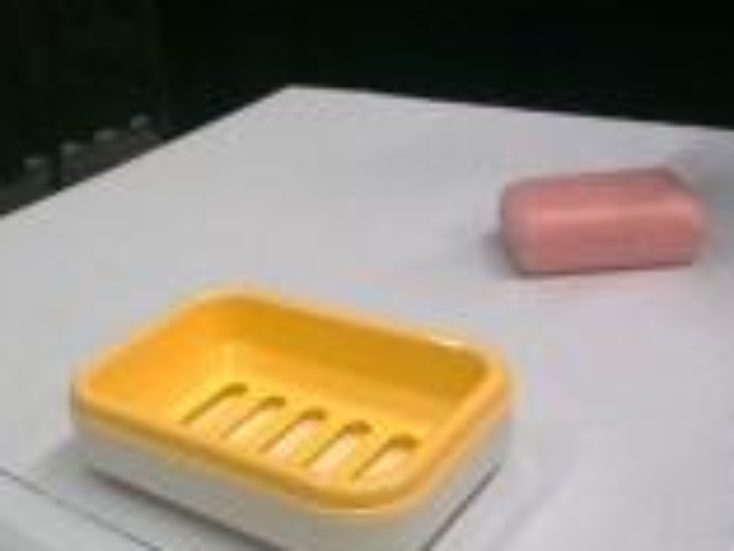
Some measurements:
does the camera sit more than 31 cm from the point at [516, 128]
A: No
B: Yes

B: Yes

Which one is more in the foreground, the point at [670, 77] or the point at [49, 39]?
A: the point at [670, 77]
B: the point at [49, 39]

A: the point at [670, 77]

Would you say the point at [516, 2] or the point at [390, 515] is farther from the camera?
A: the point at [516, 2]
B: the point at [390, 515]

A: the point at [516, 2]

